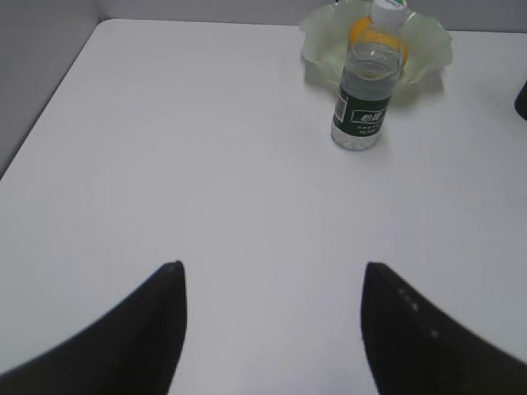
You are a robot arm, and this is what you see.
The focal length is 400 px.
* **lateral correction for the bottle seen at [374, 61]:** Right
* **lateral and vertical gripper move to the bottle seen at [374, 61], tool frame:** Right 10.7 cm; up 4.0 cm
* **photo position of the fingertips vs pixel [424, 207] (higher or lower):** Lower
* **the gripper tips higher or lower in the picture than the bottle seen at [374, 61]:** Lower
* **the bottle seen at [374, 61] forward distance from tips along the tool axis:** 32.7 cm
